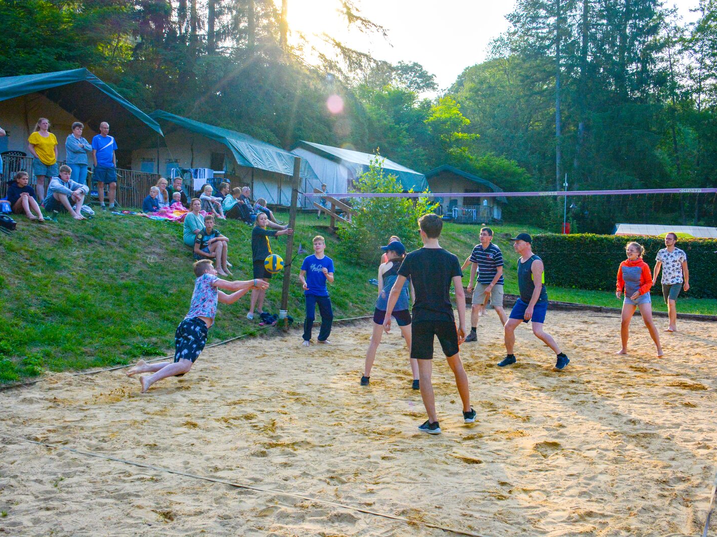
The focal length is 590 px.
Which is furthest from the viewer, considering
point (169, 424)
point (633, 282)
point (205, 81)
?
point (205, 81)

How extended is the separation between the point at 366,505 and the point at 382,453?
2.96 ft

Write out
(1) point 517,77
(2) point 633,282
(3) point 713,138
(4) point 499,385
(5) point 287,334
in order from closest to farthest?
(4) point 499,385 → (2) point 633,282 → (5) point 287,334 → (3) point 713,138 → (1) point 517,77

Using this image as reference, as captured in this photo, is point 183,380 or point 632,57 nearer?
point 183,380

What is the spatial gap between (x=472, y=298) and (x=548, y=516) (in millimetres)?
6276

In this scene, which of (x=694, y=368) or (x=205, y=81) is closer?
(x=694, y=368)

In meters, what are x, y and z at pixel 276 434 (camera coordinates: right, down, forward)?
(-0.68, 1.37, 4.86)

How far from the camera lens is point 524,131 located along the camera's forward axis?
48.3 metres

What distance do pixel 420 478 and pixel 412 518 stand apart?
61 centimetres

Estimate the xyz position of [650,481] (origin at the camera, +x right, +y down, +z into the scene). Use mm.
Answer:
(1948, 1423, 3898)

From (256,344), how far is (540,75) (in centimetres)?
4021

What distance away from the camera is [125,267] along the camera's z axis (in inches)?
403

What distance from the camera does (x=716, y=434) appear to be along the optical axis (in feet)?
16.0

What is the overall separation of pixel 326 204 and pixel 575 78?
26.1 meters

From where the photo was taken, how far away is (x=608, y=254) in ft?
61.2

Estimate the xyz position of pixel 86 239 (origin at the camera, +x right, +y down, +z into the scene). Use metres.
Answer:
(-4.88, -0.52, 10.65)

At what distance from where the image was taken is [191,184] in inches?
785

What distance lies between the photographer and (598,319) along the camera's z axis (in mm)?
13107

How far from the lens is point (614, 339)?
1019 centimetres

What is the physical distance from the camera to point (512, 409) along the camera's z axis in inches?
224

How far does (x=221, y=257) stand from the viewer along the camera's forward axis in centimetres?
1152

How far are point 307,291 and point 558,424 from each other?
16.0 feet

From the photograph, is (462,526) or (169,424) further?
(169,424)
